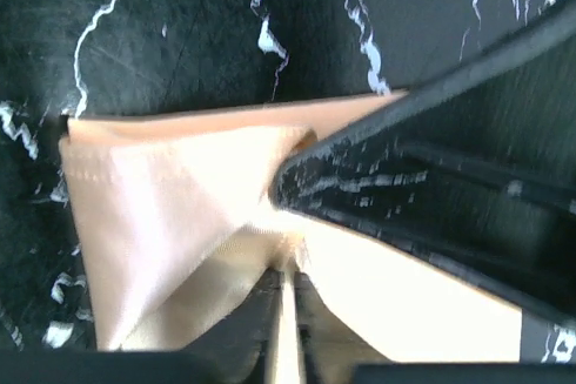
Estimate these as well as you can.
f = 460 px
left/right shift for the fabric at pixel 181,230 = Left: 27 mm
